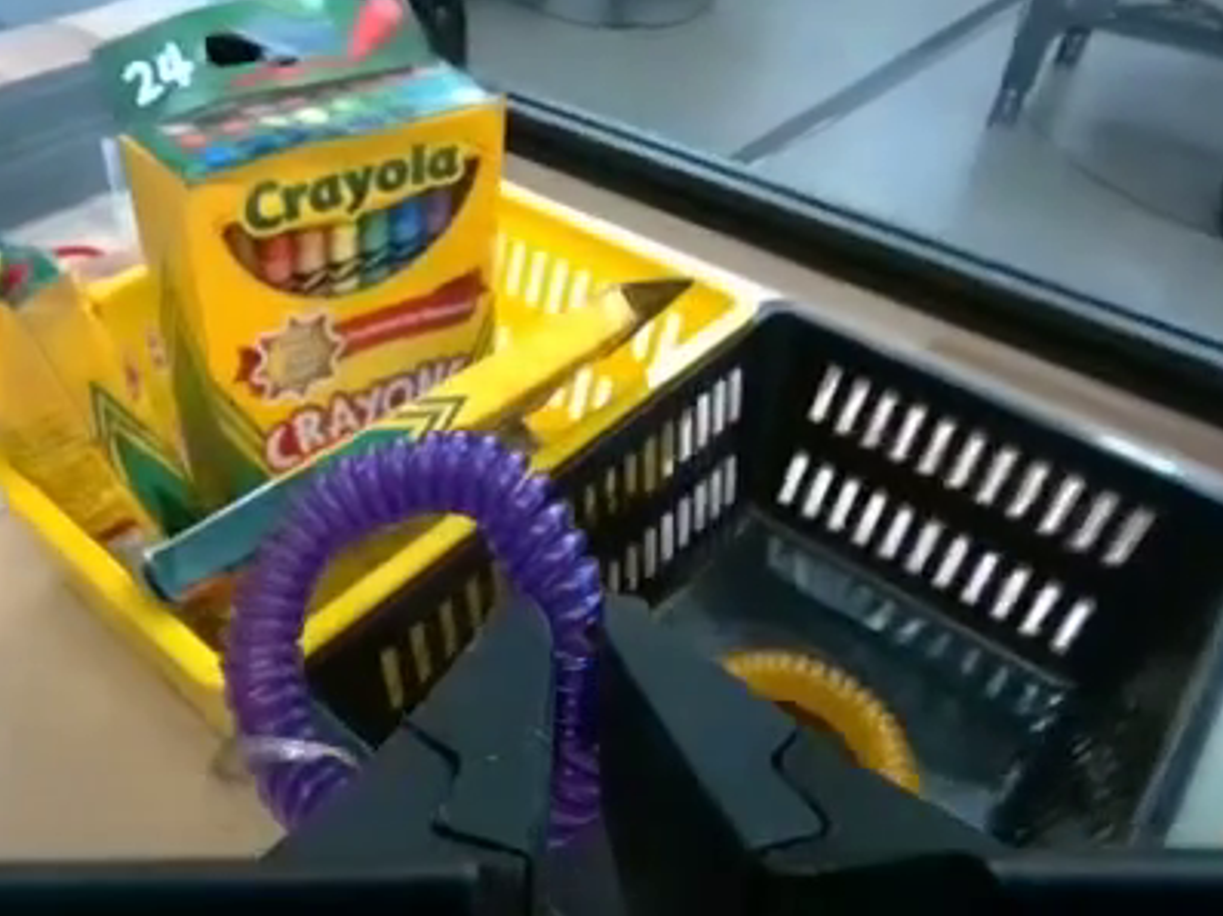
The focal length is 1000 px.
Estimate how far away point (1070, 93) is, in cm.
257.9
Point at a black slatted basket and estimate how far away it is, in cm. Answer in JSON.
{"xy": [846, 511], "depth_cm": 23.8}
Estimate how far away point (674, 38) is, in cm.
283.4
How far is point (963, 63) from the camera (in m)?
2.764
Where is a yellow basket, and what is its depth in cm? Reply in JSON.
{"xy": [566, 256], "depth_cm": 25.4}
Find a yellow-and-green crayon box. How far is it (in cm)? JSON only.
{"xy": [311, 136], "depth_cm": 18.2}
